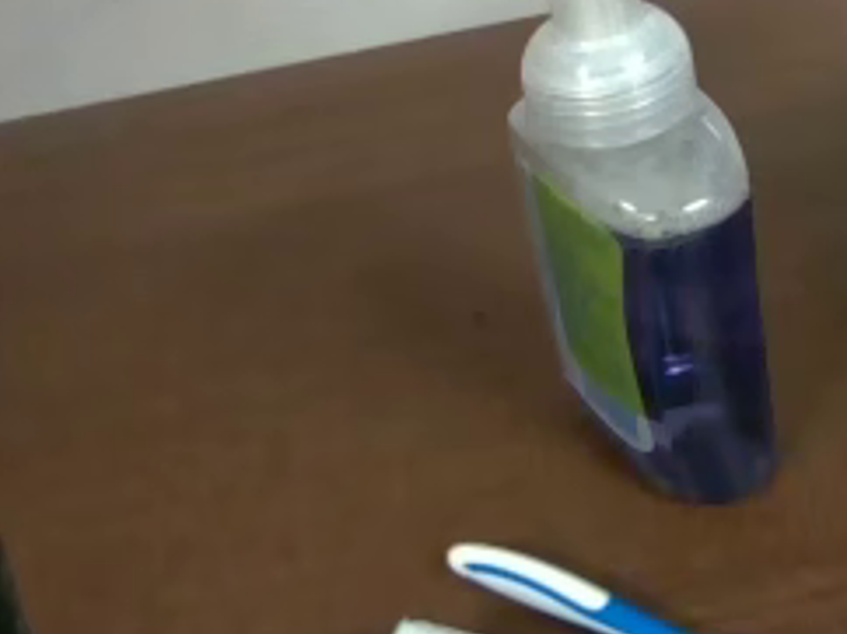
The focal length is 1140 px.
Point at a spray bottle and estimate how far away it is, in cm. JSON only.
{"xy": [624, 138], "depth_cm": 25.6}
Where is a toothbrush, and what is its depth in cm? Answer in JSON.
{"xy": [505, 572], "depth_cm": 29.6}
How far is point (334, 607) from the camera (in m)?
0.311
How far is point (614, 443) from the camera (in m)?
0.344
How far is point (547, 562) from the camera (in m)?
0.312
